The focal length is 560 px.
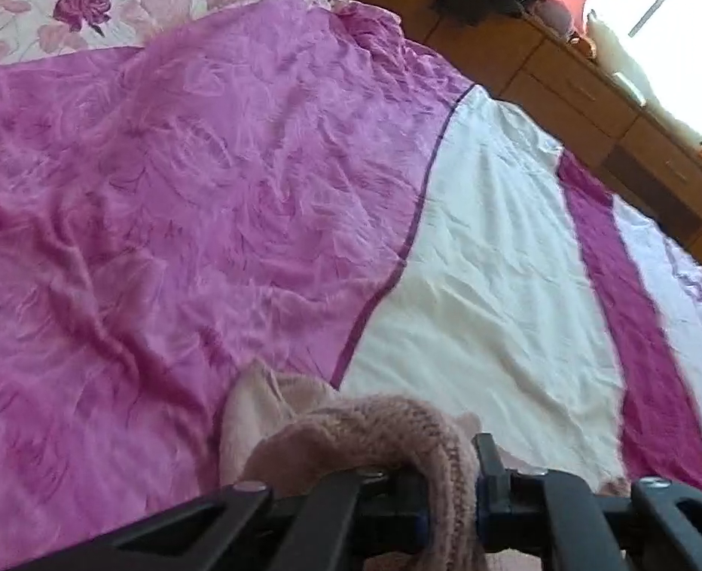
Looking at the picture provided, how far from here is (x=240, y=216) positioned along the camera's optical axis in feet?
1.44

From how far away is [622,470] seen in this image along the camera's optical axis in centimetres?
47.1

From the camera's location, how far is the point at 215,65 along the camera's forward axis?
0.56 metres

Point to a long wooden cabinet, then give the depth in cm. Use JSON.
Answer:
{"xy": [665, 147], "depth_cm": 214.3}

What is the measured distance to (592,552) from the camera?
0.07m

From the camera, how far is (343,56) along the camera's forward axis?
3.125ft

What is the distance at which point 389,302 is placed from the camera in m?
0.46

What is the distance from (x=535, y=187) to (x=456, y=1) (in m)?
1.41

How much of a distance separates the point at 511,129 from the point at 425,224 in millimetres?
767

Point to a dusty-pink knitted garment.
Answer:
(356, 434)

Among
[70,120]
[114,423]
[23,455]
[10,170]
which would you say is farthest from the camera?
[70,120]

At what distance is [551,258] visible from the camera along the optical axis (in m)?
0.75

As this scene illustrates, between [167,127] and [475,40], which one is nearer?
[167,127]

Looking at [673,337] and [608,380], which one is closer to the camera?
[608,380]

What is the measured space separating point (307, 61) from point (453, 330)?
525mm

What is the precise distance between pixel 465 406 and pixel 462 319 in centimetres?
9.3

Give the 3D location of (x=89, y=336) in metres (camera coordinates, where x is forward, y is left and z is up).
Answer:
(0.288, 0.147, -0.026)

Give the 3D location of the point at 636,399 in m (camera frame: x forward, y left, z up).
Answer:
(0.585, -0.332, -0.133)

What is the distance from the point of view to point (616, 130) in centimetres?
216.0
